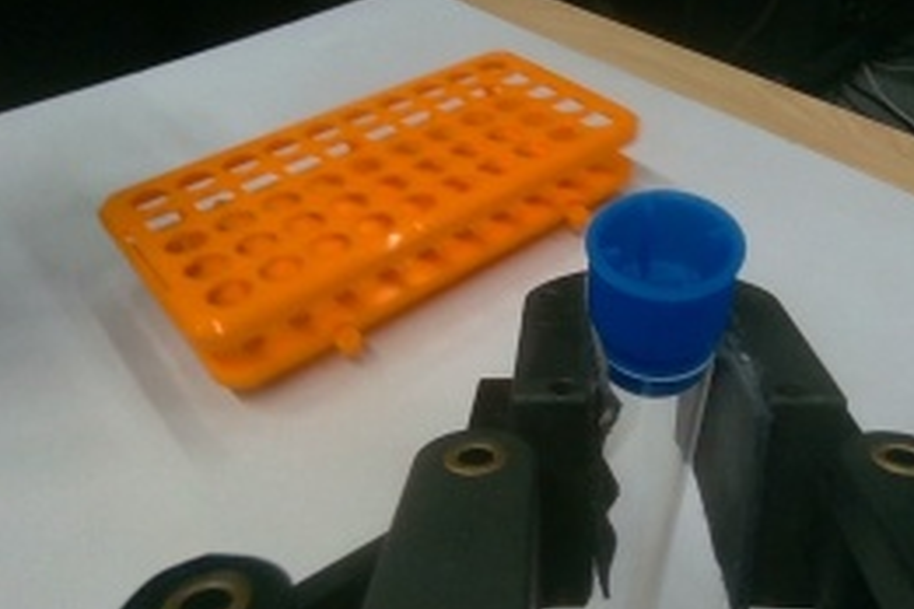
If someone blew on the test tube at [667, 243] from the side facing away from the middle of the photo, which way would it drift in the image, right or left?
left
Suppose the test tube gets flicked horizontally so it leaves the picture as soon as possible. Does it go right or left?
right
